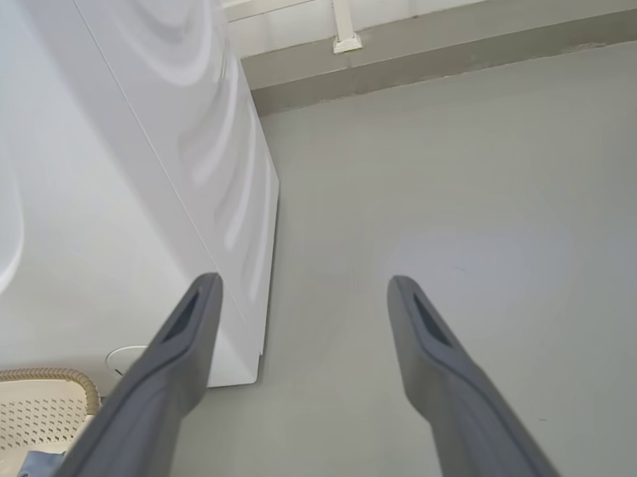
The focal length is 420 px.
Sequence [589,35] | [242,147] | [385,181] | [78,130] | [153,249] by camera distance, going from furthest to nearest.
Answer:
1. [589,35]
2. [385,181]
3. [242,147]
4. [153,249]
5. [78,130]

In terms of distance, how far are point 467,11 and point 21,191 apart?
100.5 centimetres

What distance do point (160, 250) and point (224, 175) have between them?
0.16 m

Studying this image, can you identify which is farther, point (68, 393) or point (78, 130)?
point (68, 393)

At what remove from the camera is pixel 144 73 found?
30.8 cm

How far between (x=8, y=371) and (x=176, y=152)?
1.005 feet

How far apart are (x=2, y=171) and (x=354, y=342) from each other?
1.266ft

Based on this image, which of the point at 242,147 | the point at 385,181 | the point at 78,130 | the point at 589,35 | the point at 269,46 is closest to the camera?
the point at 78,130

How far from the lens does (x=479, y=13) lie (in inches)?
36.62

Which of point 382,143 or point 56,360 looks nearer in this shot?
point 56,360

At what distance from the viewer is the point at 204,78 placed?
43.2 centimetres

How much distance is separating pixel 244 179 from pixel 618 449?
0.46 meters

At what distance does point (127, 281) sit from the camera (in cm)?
34.5

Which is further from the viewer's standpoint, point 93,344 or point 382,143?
point 382,143

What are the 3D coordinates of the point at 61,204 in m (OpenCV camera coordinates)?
(-0.186, -0.025, 0.287)

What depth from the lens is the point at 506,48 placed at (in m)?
0.85

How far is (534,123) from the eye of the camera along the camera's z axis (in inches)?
28.13

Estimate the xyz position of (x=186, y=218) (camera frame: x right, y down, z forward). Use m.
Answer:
(-0.114, -0.017, 0.353)

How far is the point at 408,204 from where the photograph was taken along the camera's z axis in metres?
0.64

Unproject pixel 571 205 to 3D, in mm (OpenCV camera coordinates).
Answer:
(338, -44, 569)

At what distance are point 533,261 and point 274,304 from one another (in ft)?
1.08

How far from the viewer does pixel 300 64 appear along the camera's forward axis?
36.39 inches

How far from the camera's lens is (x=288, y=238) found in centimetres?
64.7
